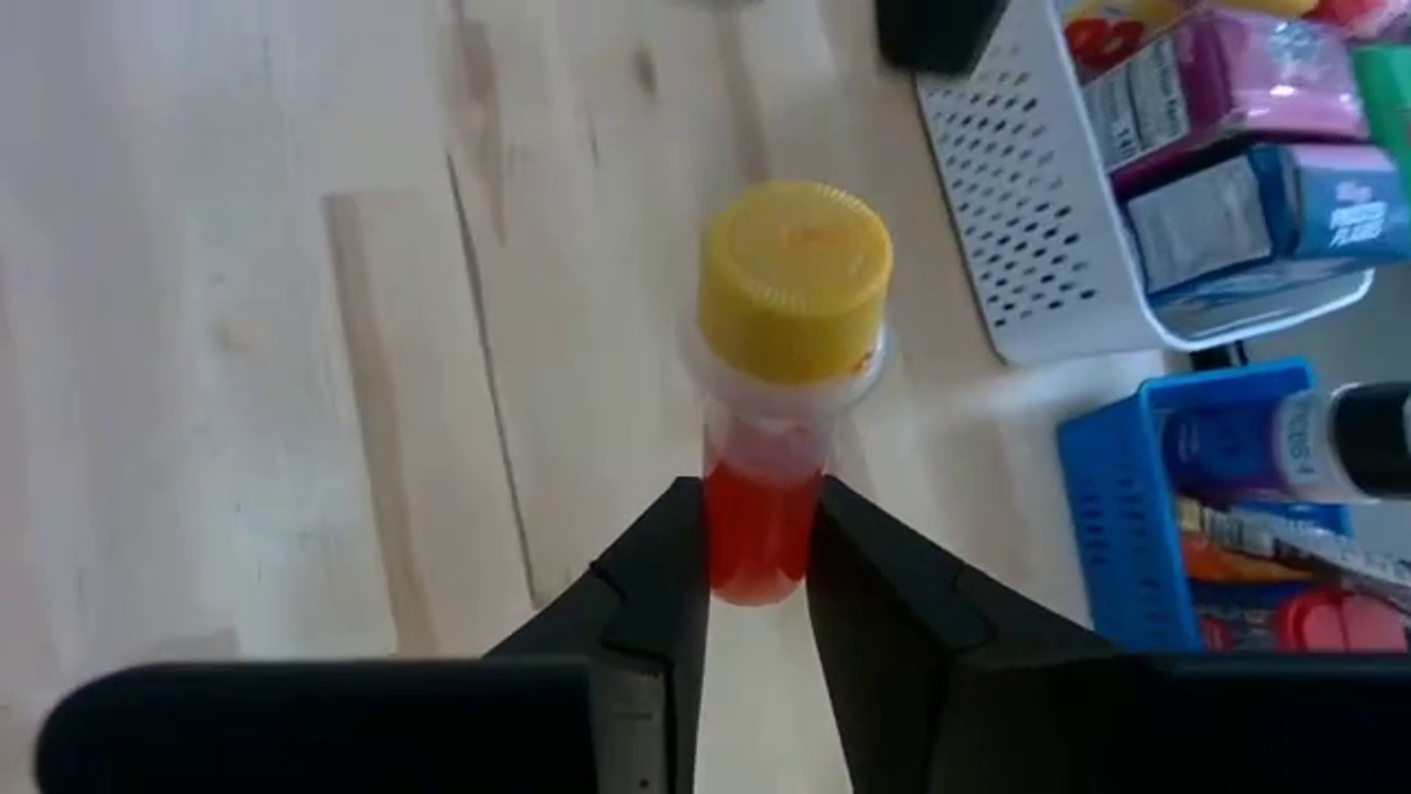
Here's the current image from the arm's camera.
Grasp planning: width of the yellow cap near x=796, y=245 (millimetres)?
15
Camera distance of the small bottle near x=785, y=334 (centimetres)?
5.7
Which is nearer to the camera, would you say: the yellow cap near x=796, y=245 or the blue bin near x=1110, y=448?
yellow cap
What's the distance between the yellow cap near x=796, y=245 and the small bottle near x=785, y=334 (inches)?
0.3
